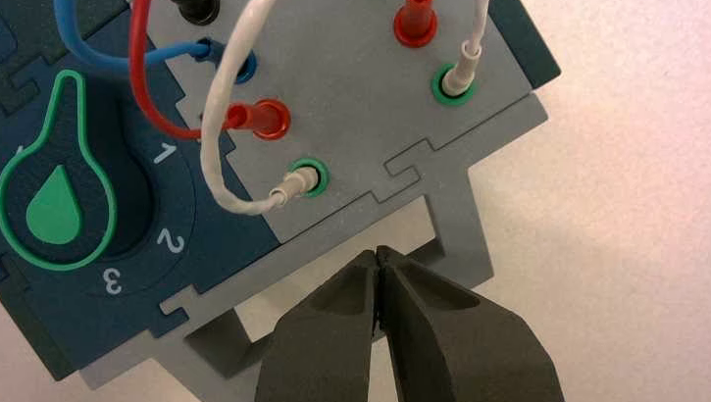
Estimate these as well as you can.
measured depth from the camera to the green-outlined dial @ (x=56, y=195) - 13.0 centimetres
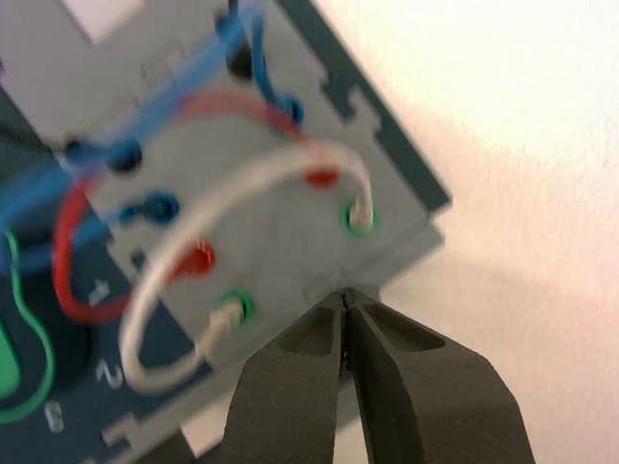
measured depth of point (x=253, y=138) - 22.3 centimetres
